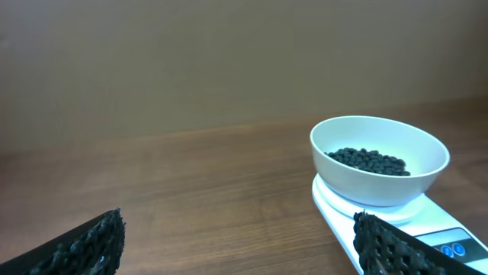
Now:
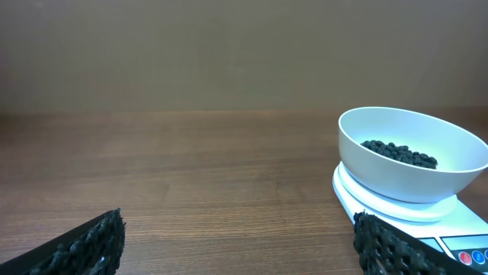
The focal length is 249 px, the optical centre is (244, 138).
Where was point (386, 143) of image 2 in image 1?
[358, 150]
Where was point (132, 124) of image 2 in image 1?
[111, 153]
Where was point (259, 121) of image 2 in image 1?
[238, 136]
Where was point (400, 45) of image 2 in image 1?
[364, 52]
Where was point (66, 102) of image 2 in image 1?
[41, 137]
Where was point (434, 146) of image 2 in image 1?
[401, 148]
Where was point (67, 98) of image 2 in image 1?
[41, 133]
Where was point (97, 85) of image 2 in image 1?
[72, 117]
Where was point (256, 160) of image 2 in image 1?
[238, 178]
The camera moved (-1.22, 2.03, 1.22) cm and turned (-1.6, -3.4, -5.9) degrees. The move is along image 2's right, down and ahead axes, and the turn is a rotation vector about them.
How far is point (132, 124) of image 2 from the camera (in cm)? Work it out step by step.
Same point in image 1: (111, 153)
Lens distortion: small
With the camera's turn undone = (111, 153) rotated by (1.6, 3.4, 5.9) degrees = (129, 133)
Disparity in y = 133 - 124 = 9 px, too small to triangulate
Depth by eye ≈ 54.6 cm
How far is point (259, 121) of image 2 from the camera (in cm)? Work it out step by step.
Same point in image 1: (238, 136)
Lens distortion: small
With the camera's turn undone = (238, 136) rotated by (1.6, 3.4, 5.9) degrees = (253, 129)
Disparity in y = 129 - 121 = 8 px, too small to triangulate
Depth by eye ≈ 57.4 cm
